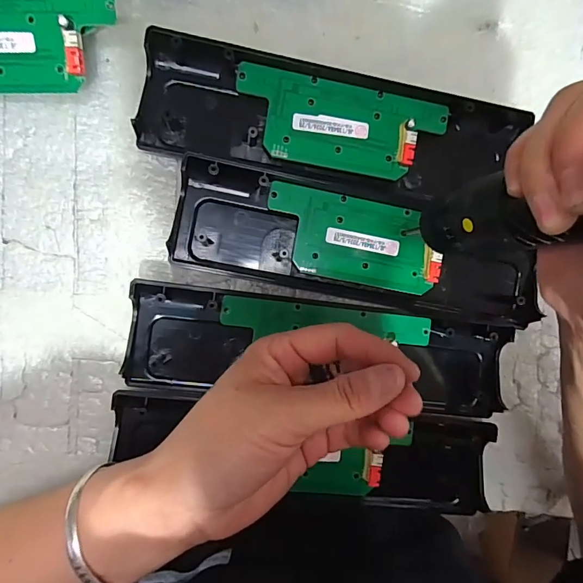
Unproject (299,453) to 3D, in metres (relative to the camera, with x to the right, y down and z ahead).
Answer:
(0.004, 0.081, 0.204)

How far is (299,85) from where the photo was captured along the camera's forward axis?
10.19 inches

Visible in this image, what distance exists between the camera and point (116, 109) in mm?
258

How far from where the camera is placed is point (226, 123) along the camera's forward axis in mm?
265

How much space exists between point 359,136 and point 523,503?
0.953 feet

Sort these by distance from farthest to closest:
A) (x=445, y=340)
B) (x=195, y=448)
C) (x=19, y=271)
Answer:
(x=445, y=340), (x=19, y=271), (x=195, y=448)

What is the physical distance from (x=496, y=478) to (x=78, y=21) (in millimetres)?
401

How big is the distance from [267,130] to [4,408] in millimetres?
240

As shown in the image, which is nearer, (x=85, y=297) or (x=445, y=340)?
(x=85, y=297)

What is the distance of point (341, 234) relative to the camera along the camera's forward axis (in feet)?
0.872

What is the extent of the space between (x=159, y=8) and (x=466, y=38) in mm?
204

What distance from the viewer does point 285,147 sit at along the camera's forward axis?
259 mm

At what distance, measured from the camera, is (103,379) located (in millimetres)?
264

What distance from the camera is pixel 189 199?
25.9cm

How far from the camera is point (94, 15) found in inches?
9.06

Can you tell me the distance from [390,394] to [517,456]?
0.629ft

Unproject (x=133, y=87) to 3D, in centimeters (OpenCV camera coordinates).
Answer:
(-10.0, -12.9, 26.0)

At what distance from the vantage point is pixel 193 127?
10.35 inches

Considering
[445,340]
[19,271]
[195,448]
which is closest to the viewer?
[195,448]

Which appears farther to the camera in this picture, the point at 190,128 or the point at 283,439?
the point at 190,128

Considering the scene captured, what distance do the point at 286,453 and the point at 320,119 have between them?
0.201m

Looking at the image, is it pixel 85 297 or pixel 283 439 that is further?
pixel 85 297

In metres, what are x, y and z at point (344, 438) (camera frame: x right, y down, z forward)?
(0.026, 0.073, 0.204)
